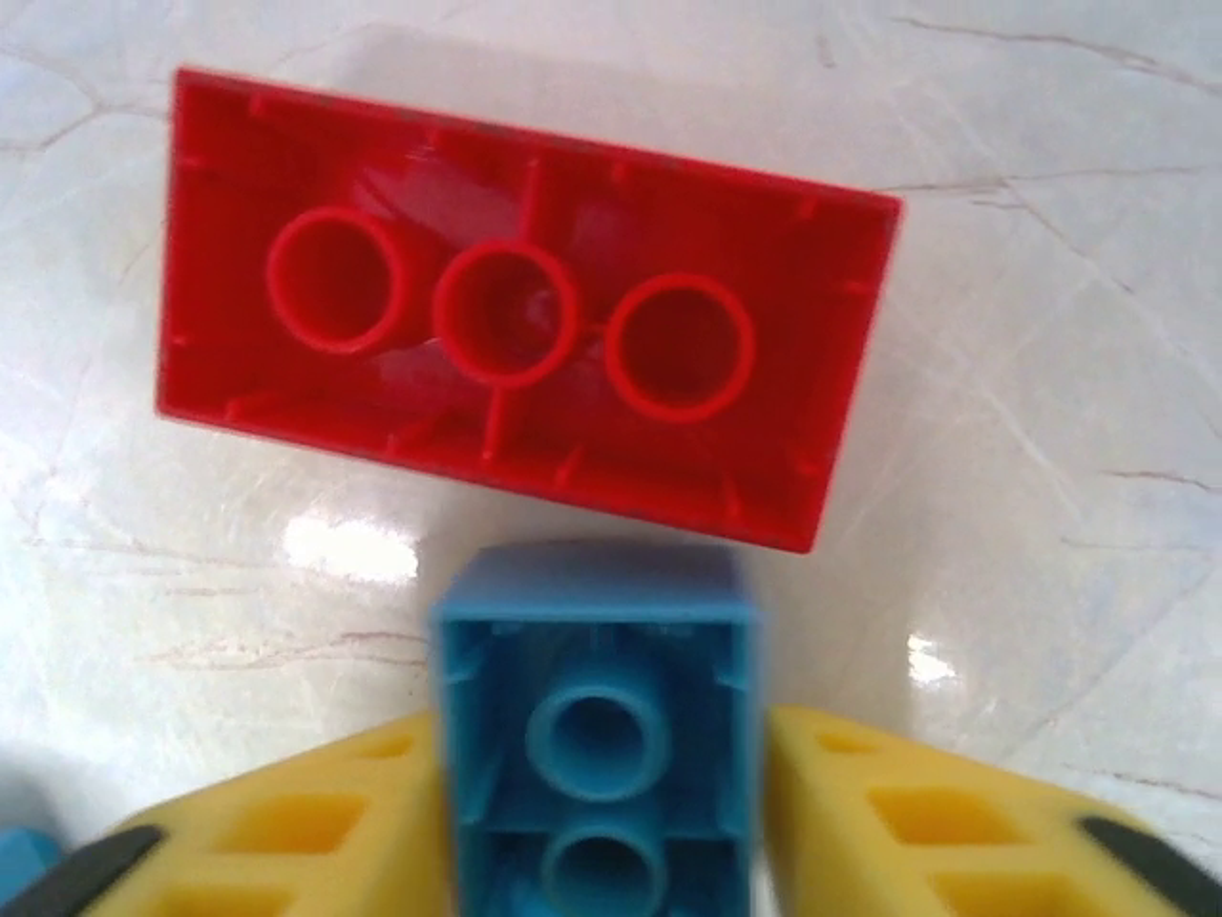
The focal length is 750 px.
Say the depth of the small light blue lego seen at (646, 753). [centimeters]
Roughly 7.6 centimeters.
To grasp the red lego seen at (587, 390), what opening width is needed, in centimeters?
Close to 3.1 centimeters.
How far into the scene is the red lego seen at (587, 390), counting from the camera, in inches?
That's 3.3 inches.
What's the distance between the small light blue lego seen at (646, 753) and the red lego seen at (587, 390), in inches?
Straight line: 1.5 inches.
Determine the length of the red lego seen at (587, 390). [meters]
close to 0.064 meters
